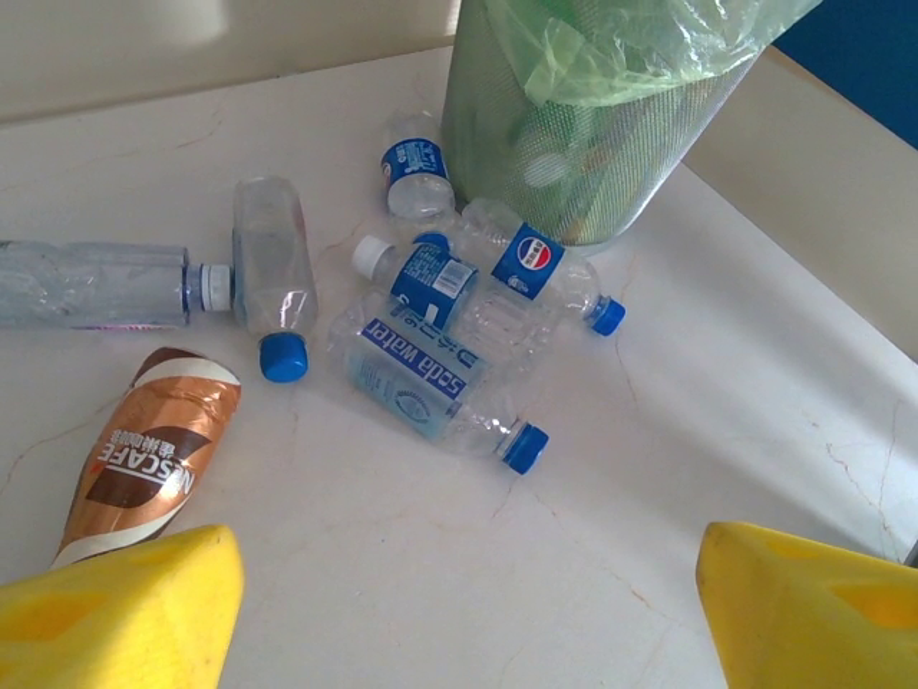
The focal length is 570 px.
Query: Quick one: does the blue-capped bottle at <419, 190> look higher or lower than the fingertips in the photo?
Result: higher
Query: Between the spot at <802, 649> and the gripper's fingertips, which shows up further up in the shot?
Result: the gripper's fingertips
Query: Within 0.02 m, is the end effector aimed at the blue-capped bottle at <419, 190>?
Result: no
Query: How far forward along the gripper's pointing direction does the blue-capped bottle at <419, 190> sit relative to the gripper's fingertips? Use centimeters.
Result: 41.3
